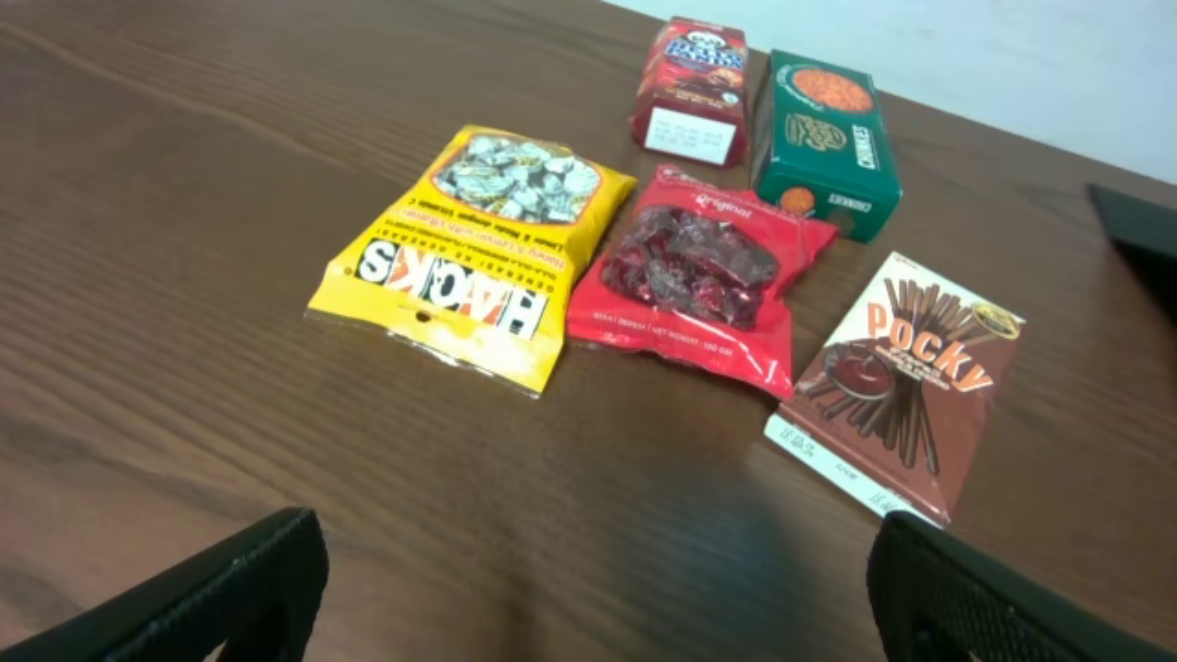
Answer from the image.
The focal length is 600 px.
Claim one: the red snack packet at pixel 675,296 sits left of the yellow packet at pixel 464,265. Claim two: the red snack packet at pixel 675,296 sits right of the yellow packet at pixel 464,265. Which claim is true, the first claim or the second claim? The second claim.
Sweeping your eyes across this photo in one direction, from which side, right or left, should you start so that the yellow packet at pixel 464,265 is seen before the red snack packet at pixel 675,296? Left.
